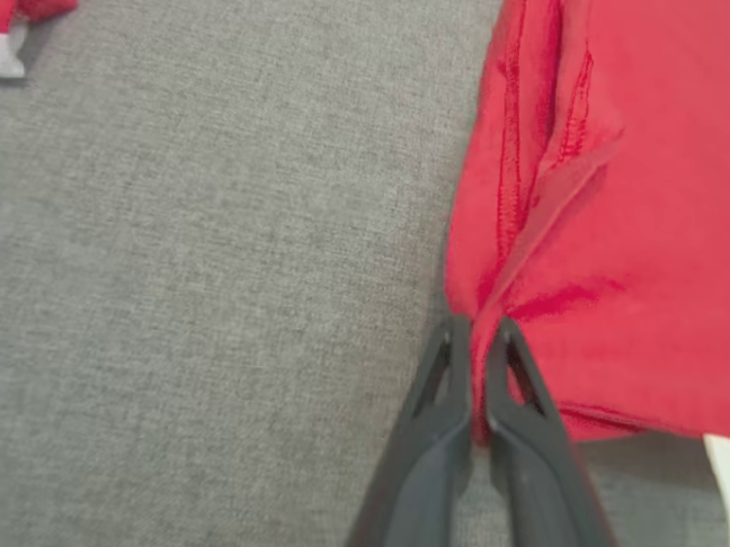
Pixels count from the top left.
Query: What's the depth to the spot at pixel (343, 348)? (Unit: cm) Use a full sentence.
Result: The spot at pixel (343, 348) has a depth from the camera of 15.2 cm.
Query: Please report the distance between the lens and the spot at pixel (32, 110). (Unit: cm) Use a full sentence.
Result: Relative to the camera, the spot at pixel (32, 110) sits at a depth of 18.3 cm.
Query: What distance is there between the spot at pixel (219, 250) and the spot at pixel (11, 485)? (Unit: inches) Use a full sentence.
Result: Measured point to point, the spot at pixel (219, 250) and the spot at pixel (11, 485) are 2.8 in apart.
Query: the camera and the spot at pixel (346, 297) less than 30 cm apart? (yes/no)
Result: Yes
